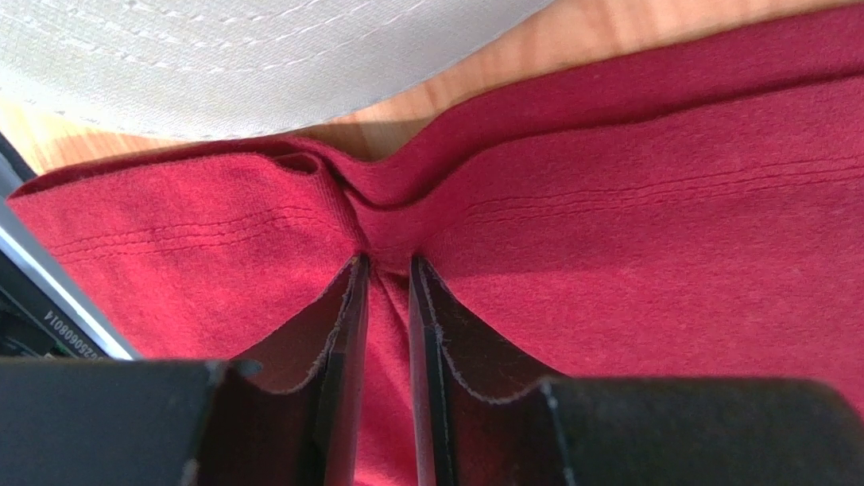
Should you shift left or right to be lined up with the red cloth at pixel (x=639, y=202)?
Right.
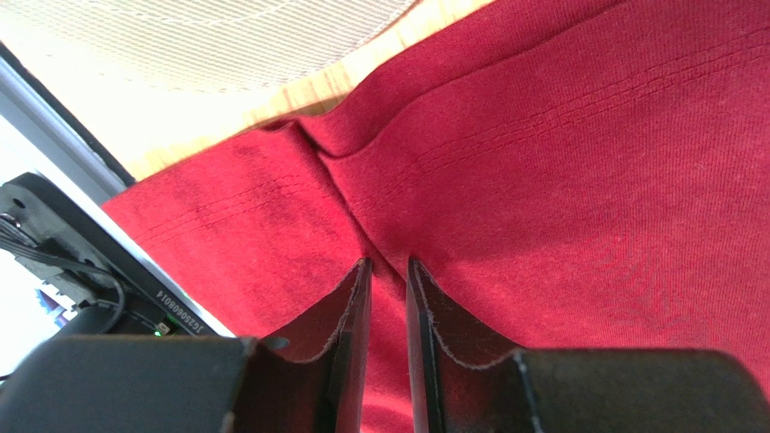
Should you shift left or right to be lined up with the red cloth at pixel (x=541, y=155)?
Right.
